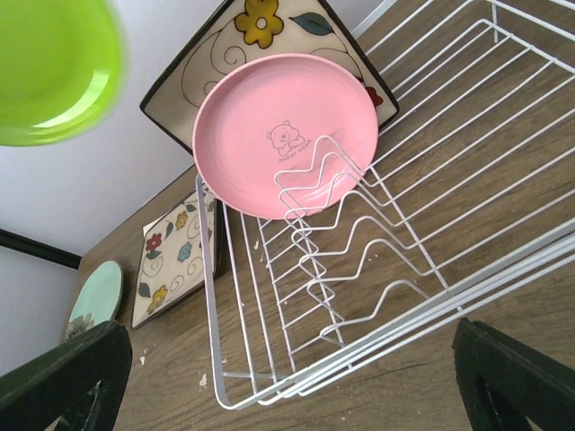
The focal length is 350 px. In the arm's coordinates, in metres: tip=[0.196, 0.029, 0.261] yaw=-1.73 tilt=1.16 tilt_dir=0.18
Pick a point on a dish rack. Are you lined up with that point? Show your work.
Dish rack: at (458, 217)
Spot straight below the gripper: (499, 414)
Offset right in the picture ≈ 0.016 m, ignoring height (the point only appears left of the landing spot because of the viewpoint)
Offset up in the picture ≈ 0.165 m
Picture right, in the arm's axes = (cos(yaw), sin(yaw)) = (cos(-1.73), sin(-1.73)) = (-0.159, -0.987)
Picture up, in the arm's axes = (-sin(yaw), cos(yaw)) = (0.987, -0.159)
Move = offset right × picture right + offset up × picture up = 0.016 × (-0.159, -0.987) + 0.165 × (0.987, -0.159) = (0.160, -0.042) m
New position = tip + move = (0.196, 0.029) + (0.160, -0.042) = (0.356, -0.013) m
Distance to move = √(0.160² + (-0.042)²) = 0.165 m
Lined up (within 0.02 m)? 0.165 ≥ 0.02, so no
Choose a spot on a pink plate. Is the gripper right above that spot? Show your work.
Pink plate: at (262, 118)
Spot straight below the gripper: (499, 414)
Offset right in the picture ≈ -0.115 m
Offset up in the picture ≈ 0.270 m
Picture right, in the arm's axes = (cos(yaw), sin(yaw)) = (cos(-1.73), sin(-1.73)) = (-0.159, -0.987)
Picture up, in the arm's axes = (-sin(yaw), cos(yaw)) = (0.987, -0.159)
Move = offset right × picture right + offset up × picture up = -0.115 × (-0.159, -0.987) + 0.270 × (0.987, -0.159) = (0.285, 0.071) m
New position = tip + move = (0.196, 0.029) + (0.285, 0.071) = (0.481, 0.100) m
Distance to move = √(0.285² + 0.071²) = 0.294 m
Lined up (within 0.02 m)? 0.294 ≥ 0.02, so no
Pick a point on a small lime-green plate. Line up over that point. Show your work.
Small lime-green plate: at (60, 45)
Spot straight below the gripper: (499, 414)
Offset right in the picture ≈ -0.139 m
Offset up in the picture ≈ 0.201 m
Picture right, in the arm's axes = (cos(yaw), sin(yaw)) = (cos(-1.73), sin(-1.73)) = (-0.159, -0.987)
Picture up, in the arm's axes = (-sin(yaw), cos(yaw)) = (0.987, -0.159)
Move = offset right × picture right + offset up × picture up = -0.139 × (-0.159, -0.987) + 0.201 × (0.987, -0.159) = (0.220, 0.105) m
New position = tip + move = (0.196, 0.029) + (0.220, 0.105) = (0.416, 0.134) m
Distance to move = √(0.220² + 0.105²) = 0.244 m
Lined up before moving (within 0.02 m)? 0.244 ≥ 0.02, so no
